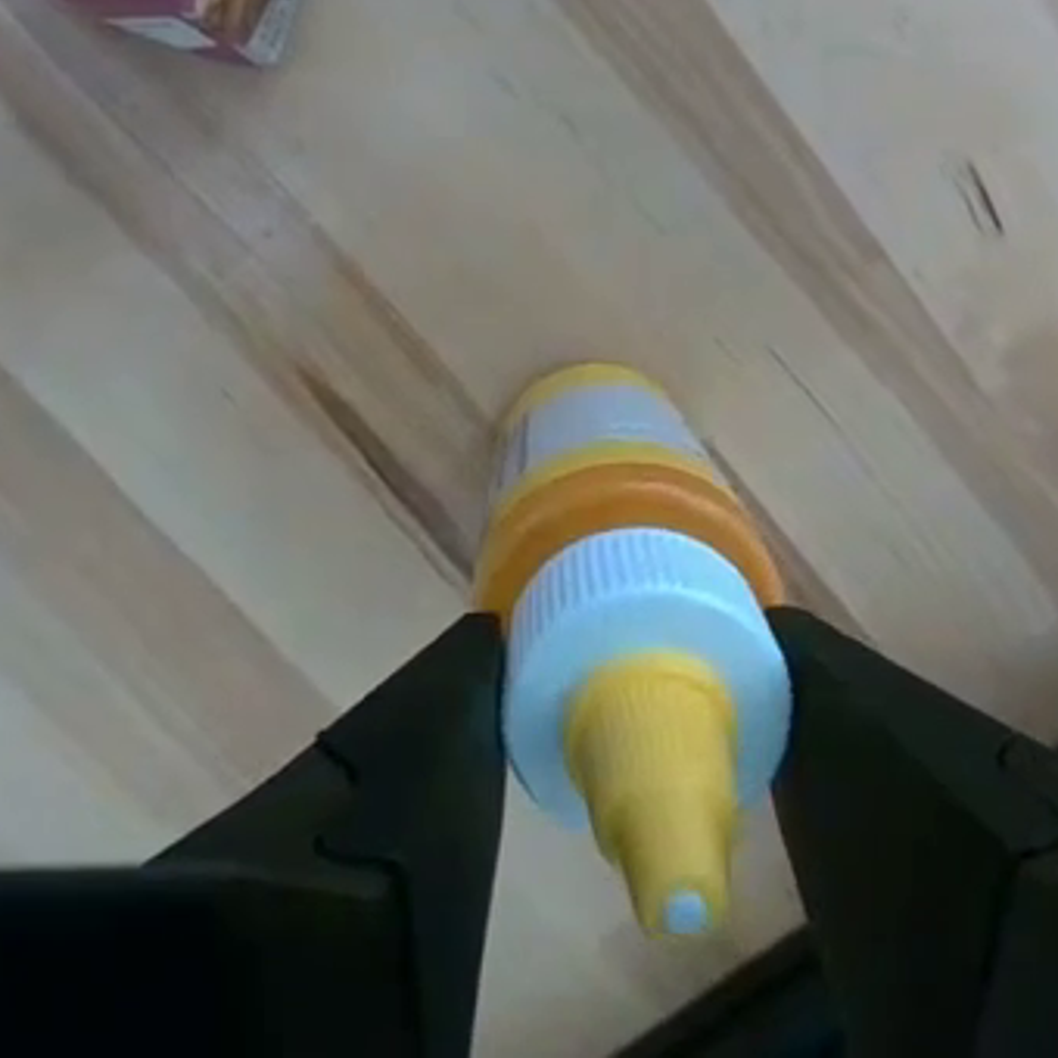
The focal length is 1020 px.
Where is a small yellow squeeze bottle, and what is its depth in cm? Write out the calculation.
Pixel: (608, 639)
Endpoints: (506, 674), (765, 623)
Span in pixels = sqrt((765 - 506)**2 + (674 - 623)**2) = 264 px
Actual span ~ 2.4 cm
Depth = focal length * actual span / span in pixels = 1020 * 2.4 / 264 = 9.3 cm
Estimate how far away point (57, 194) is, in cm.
16.9
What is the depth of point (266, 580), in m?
0.187
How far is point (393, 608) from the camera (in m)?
0.190
